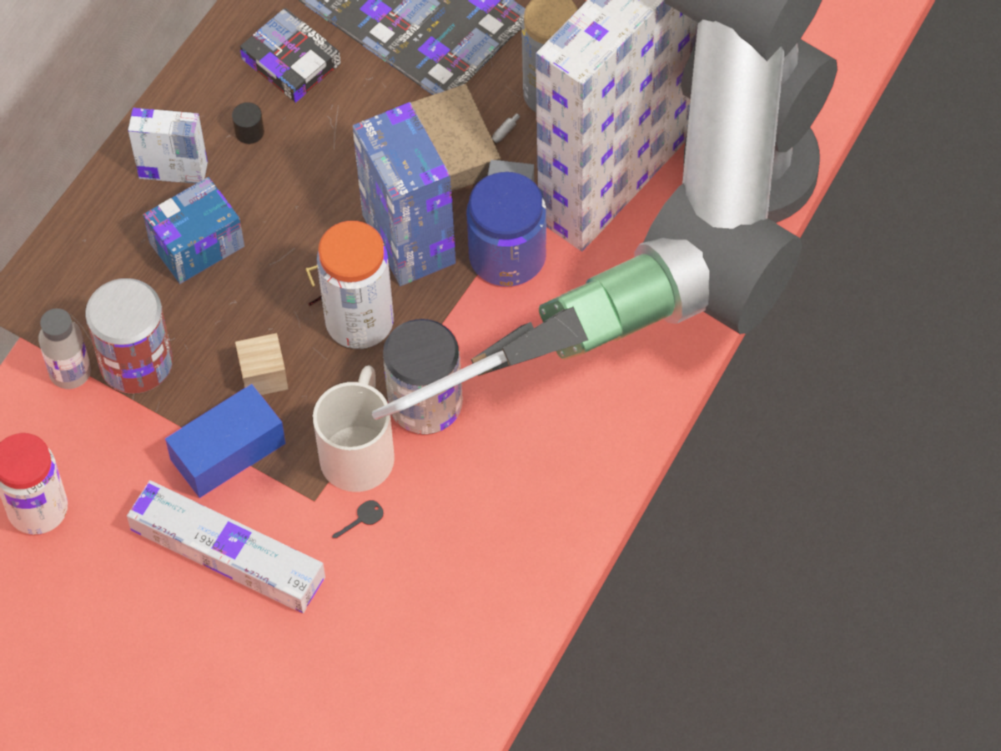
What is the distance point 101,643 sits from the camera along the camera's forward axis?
3067 mm

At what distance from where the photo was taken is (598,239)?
3.273 m

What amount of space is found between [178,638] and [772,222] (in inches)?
27.36

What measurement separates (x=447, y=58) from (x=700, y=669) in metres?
1.043

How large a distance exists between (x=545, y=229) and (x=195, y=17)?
1176 mm

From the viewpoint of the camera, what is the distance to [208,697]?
3.039 m

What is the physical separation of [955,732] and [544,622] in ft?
3.646

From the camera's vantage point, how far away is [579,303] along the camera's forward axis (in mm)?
2930

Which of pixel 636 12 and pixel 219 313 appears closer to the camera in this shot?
pixel 636 12

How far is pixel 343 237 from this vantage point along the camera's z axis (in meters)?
3.108

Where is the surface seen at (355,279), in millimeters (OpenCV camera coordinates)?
(-140, -94, 3094)

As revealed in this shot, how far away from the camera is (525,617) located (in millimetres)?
3072

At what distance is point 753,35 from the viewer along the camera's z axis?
9.584 feet

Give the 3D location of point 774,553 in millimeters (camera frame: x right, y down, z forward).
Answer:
(356, 232, 4145)

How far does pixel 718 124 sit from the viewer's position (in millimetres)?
2954

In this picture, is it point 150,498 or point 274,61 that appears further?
point 274,61

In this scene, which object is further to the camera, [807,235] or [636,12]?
[807,235]

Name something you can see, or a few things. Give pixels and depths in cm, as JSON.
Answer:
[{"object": "mug", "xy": [354, 435], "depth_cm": 316.5}, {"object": "can", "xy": [129, 335], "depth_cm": 310.2}]
